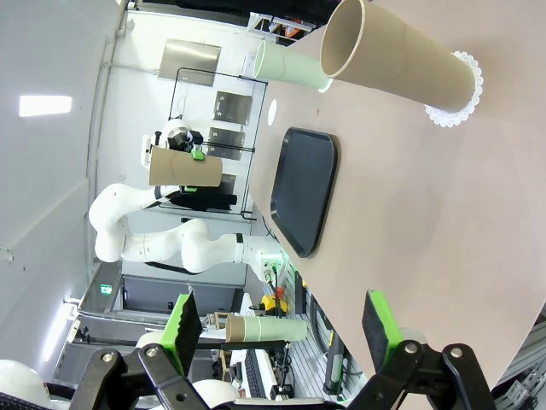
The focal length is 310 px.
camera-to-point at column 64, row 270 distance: 3.20 metres
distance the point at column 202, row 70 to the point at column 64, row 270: 3.24 metres
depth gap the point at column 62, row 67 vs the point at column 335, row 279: 1.75 metres
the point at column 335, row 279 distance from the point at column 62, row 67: 3.20 metres
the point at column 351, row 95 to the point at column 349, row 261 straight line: 0.31 metres
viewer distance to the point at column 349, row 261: 0.49 metres
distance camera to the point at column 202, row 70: 3.91 metres
